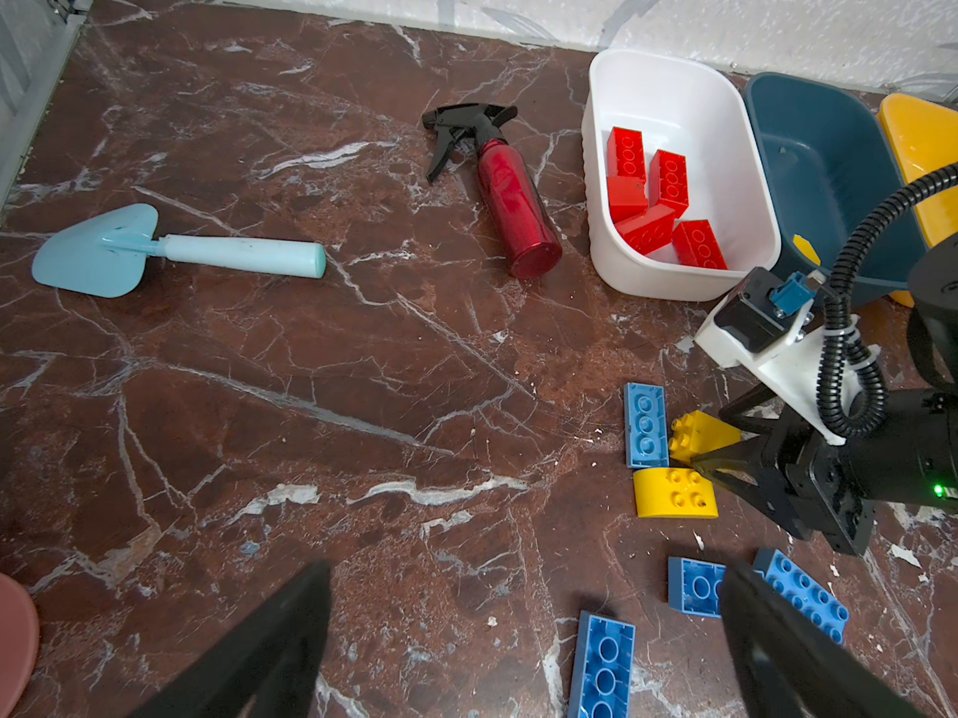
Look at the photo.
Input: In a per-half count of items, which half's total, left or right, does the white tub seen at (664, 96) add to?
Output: right
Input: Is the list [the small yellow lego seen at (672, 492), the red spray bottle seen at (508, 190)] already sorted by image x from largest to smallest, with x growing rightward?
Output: yes
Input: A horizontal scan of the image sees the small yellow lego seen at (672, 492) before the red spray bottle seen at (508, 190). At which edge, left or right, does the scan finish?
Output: left
